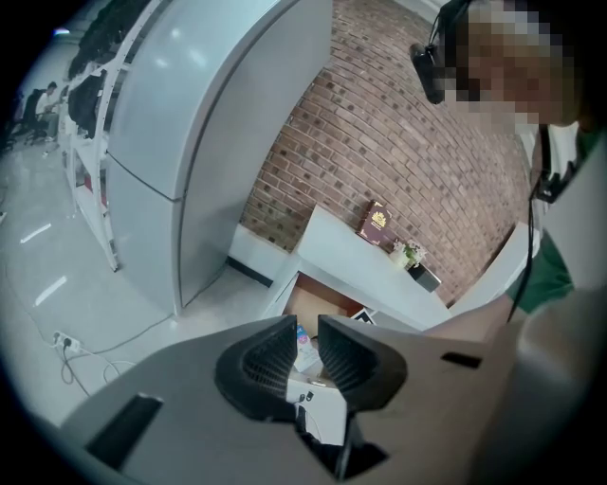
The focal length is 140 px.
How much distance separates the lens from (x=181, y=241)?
39.7cm

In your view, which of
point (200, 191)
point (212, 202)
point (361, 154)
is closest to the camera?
point (200, 191)

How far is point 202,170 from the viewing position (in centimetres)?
33.2

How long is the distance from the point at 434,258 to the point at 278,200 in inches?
49.36

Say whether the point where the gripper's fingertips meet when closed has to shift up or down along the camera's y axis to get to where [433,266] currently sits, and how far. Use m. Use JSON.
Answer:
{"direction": "down", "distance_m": 0.146}

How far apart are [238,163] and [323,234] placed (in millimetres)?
434

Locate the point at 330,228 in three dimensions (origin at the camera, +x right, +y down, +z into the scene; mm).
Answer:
(104, -58, 591)

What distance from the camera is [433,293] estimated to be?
0.829 metres

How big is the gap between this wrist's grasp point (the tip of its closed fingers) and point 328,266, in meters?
0.229

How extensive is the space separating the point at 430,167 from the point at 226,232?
1.299m

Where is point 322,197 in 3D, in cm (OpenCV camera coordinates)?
(10.2, -26.9, 82.2)

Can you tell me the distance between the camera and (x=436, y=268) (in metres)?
0.933

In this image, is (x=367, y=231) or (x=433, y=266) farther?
(x=433, y=266)

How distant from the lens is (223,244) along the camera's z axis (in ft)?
2.677

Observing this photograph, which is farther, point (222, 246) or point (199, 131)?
point (222, 246)

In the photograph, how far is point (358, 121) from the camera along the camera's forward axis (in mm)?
616

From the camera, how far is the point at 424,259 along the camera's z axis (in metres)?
0.914

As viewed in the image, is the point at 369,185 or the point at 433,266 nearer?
the point at 369,185

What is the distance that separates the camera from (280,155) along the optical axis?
741 millimetres

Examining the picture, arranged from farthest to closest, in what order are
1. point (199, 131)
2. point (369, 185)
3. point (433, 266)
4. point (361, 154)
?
point (433, 266) > point (369, 185) > point (361, 154) > point (199, 131)

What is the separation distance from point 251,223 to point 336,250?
699mm

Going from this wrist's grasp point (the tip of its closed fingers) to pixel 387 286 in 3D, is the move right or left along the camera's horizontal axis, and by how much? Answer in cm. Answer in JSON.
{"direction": "right", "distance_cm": 28.4}

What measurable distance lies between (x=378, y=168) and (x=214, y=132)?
79.9 cm

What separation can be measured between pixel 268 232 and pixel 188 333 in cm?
78.1

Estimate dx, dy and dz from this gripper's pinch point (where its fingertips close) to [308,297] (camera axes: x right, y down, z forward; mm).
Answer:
(3, 157, 408)

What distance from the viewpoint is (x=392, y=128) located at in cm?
60.1

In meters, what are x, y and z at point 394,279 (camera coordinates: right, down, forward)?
(0.385, 0.164, 0.553)
